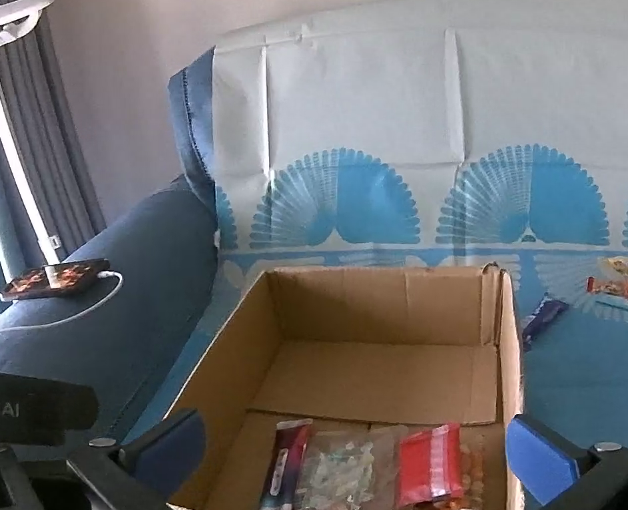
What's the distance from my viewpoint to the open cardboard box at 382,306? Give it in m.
0.573 m

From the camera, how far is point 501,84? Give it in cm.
69.6 cm

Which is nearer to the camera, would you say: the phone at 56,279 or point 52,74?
the phone at 56,279

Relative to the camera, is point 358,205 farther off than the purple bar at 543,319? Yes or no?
yes

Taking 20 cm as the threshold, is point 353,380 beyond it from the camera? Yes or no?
yes

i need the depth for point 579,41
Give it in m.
0.645 m

